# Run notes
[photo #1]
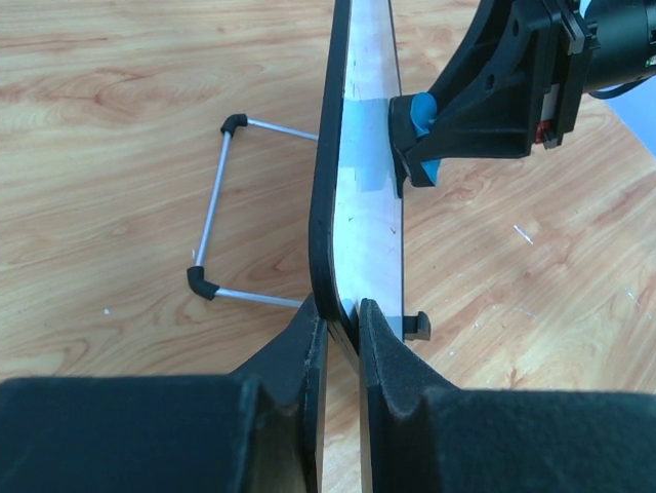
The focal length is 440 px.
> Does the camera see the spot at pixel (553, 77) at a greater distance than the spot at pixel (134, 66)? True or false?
false
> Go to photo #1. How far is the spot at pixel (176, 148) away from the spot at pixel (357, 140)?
approximately 22.1 cm
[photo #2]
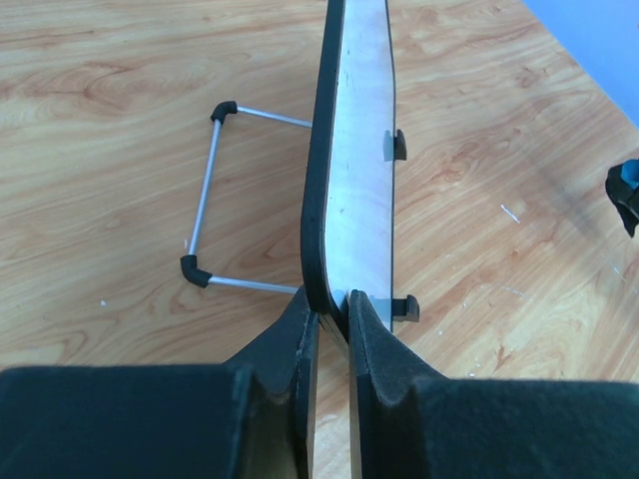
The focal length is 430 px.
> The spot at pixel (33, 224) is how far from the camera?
approximately 27.1 cm
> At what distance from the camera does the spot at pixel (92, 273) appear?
approximately 27.0 cm
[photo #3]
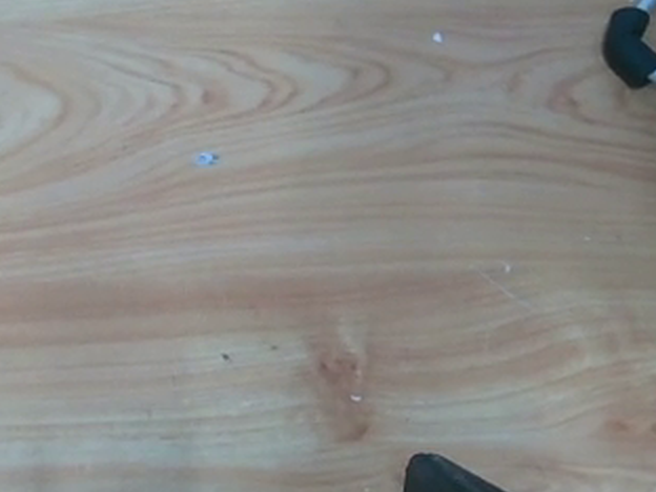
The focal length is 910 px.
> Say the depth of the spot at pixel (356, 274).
approximately 27.1 cm
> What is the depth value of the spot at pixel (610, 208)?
approximately 28.9 cm
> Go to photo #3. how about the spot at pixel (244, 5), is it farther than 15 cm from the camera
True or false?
true
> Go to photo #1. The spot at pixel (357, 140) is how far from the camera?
approximately 15.6 cm
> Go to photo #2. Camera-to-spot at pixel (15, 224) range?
approximately 26.7 cm
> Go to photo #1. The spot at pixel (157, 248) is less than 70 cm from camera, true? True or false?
true
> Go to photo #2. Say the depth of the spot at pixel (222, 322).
approximately 28.4 cm
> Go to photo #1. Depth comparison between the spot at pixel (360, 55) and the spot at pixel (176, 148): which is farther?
the spot at pixel (176, 148)
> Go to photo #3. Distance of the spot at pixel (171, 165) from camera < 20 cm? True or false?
false
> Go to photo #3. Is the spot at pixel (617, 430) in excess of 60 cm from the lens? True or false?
false
